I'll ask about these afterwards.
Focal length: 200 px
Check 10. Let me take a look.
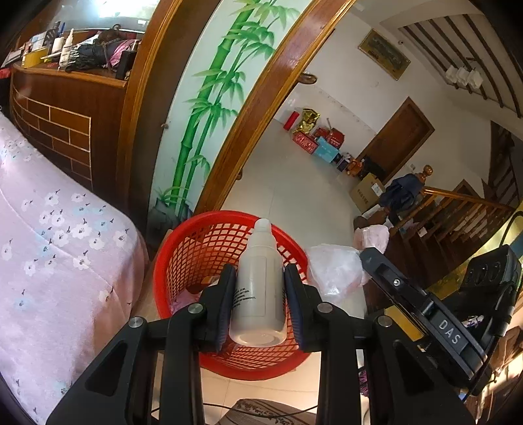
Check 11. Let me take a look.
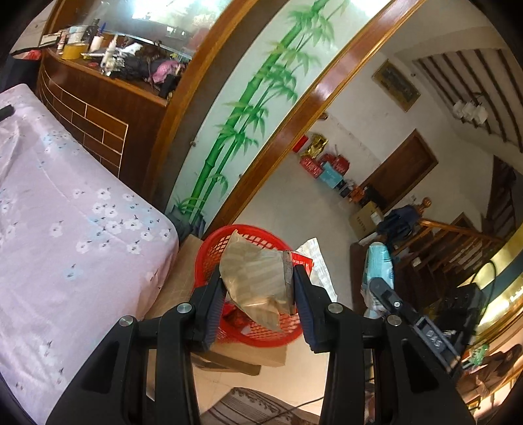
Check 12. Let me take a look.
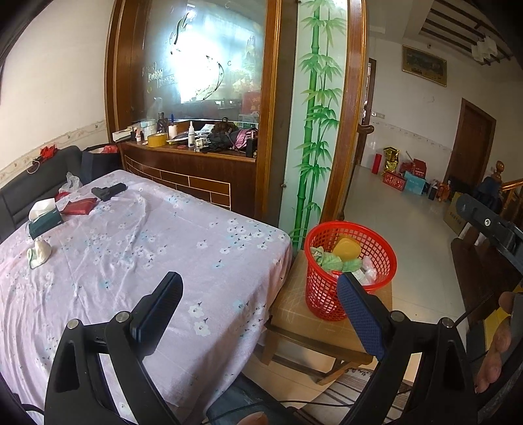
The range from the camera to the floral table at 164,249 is 412 millimeters.
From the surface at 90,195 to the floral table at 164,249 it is 536 millimeters.
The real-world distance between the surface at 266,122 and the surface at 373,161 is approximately 3826 millimeters.
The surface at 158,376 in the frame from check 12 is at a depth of 188 millimeters.
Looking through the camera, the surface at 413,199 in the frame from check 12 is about 2677 millimeters away.
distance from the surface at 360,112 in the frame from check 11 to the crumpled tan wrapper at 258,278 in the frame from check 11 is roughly 4201 millimeters
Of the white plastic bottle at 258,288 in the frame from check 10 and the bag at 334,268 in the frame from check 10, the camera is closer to the white plastic bottle.
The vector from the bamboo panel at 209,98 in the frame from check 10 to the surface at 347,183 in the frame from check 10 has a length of 3396 millimeters.
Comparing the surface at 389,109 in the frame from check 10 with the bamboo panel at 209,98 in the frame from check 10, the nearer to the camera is the bamboo panel at 209,98 in the frame from check 10.
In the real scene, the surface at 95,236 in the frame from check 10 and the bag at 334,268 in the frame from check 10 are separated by 256 millimeters, point to point.
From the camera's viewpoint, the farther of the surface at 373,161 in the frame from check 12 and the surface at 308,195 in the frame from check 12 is the surface at 373,161 in the frame from check 12.
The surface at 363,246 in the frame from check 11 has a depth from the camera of 2628 millimeters.
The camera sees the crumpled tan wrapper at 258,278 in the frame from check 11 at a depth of 110 millimeters.
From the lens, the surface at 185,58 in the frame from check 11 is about 426 millimeters away.
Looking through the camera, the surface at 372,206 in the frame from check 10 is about 2645 millimeters away.
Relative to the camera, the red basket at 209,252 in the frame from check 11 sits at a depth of 300 millimeters.
